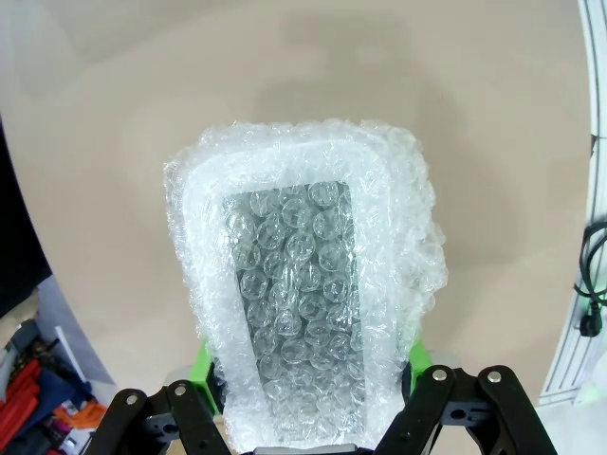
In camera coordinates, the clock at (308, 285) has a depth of 4 in.
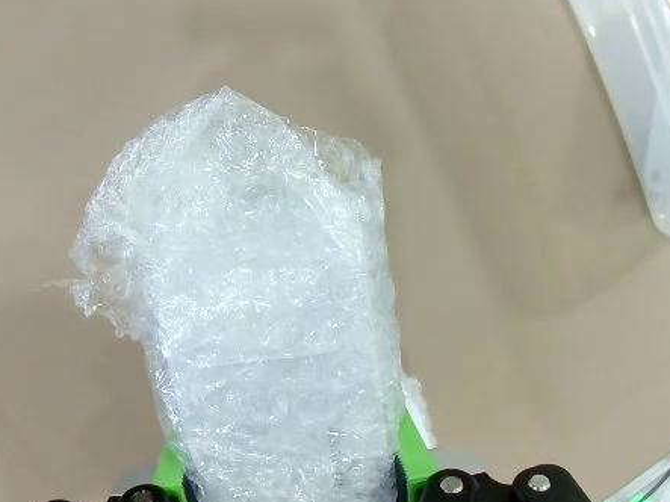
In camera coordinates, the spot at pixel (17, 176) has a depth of 11 in.
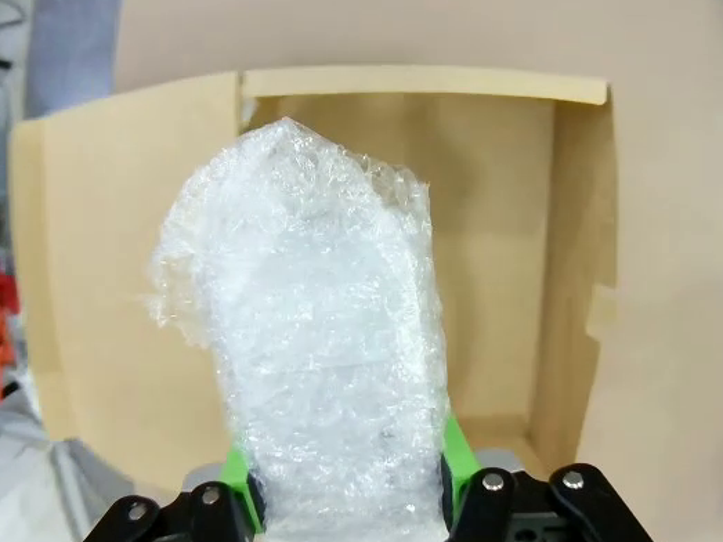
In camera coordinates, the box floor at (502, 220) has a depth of 13 in.
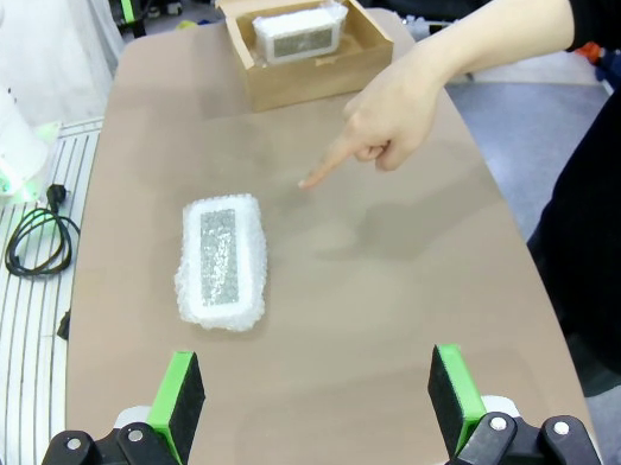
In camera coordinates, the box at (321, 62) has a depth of 25 in.
